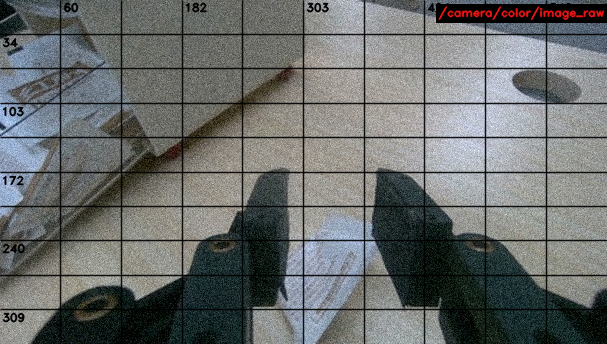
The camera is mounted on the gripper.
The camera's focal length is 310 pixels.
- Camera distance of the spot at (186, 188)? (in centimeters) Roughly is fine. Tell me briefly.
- Approximately 21 centimetres.
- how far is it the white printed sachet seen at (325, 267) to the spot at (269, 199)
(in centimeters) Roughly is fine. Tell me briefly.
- They're about 8 centimetres apart.
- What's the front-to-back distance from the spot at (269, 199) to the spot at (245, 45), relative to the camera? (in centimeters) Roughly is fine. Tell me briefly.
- Around 13 centimetres deeper.
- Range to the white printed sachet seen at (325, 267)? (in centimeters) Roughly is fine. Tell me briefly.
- Somewhere near 15 centimetres.
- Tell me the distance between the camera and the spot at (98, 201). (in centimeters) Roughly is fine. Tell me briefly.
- It's roughly 20 centimetres from the lens.
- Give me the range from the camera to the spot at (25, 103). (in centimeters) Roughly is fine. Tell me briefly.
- Maybe 17 centimetres.
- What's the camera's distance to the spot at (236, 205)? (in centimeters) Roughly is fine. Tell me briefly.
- 19 centimetres, roughly.
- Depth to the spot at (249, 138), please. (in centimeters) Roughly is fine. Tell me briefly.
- Estimated at 23 centimetres.
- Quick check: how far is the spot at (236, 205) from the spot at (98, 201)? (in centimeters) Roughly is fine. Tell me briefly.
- My estimate is 9 centimetres.
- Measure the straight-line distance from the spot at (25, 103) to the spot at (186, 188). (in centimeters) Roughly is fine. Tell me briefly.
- Estimated: 10 centimetres.
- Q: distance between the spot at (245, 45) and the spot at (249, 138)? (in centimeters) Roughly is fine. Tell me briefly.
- Best guess: 7 centimetres.
